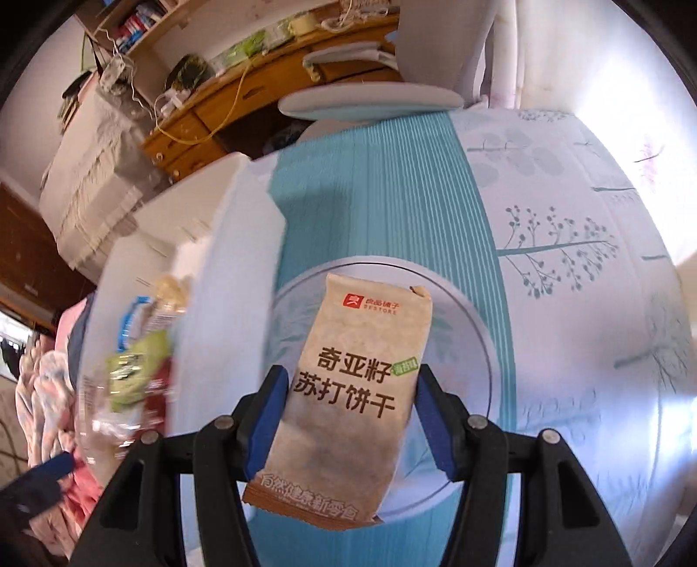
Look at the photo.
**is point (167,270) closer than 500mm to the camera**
Yes.

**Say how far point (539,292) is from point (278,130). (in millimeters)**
1489mm.

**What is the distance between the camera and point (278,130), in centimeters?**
120.4cm.

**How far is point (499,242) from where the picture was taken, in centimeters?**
17.9cm.

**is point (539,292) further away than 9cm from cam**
Yes.

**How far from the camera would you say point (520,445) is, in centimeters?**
6.3cm.

